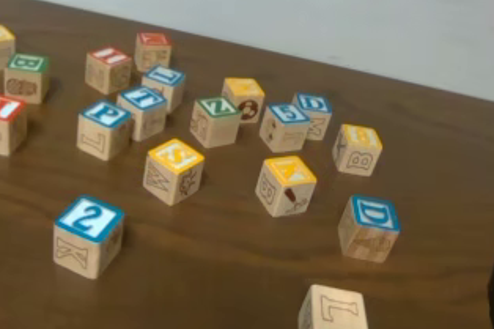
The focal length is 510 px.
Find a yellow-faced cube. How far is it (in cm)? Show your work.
Location: (173, 170)
Edges: (156, 196), (189, 146)
Span in the image = sqrt((189 - 156)^2 + (196 - 146)^2) = 60 px
True span ≈ 4.2 cm
Distance = focal length * true span / span in the image = 510 * 4.2 / 60 = 35.7 cm
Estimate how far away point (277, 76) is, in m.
0.566
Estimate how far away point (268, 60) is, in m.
0.593
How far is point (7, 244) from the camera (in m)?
0.301
